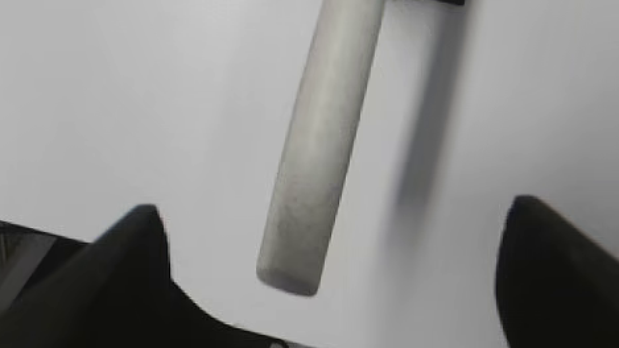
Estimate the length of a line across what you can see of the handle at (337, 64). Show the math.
Physical size ≈ 1.7 cm
Edge pixels: (309, 58), (369, 72)
Size in pixels = √((369 − 309)² + (72 − 58)²) = 62 px
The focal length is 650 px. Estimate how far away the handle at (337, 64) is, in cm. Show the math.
Depth = focal length × physical size ÷ size in pixels = 650 × 1.7 ÷ 62 = 17.8 cm
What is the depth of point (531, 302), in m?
0.106
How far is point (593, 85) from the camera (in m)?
0.306
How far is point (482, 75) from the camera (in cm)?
30.9
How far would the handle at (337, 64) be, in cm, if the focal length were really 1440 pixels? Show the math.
Depth = focal length × physical size ÷ size in pixels = 1440 × 1.7 ÷ 62 = 39.5 cm
